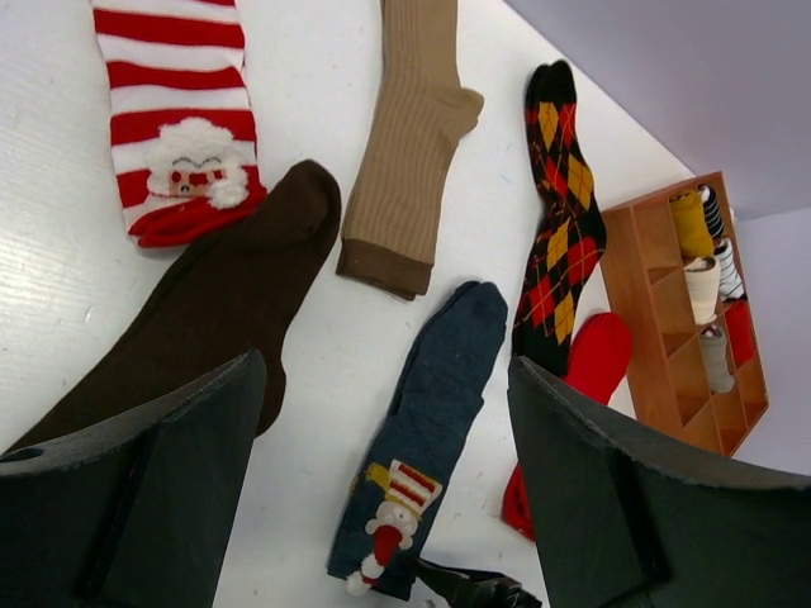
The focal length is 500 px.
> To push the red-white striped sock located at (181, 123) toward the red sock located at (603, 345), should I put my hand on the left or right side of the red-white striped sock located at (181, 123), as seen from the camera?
left
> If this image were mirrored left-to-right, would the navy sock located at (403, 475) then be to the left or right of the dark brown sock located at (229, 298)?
left
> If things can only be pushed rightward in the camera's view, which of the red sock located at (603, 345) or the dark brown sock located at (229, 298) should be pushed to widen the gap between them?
the red sock
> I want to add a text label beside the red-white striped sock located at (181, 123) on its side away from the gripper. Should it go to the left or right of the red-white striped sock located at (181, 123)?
left
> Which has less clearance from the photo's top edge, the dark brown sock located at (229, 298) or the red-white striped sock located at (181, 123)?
the red-white striped sock
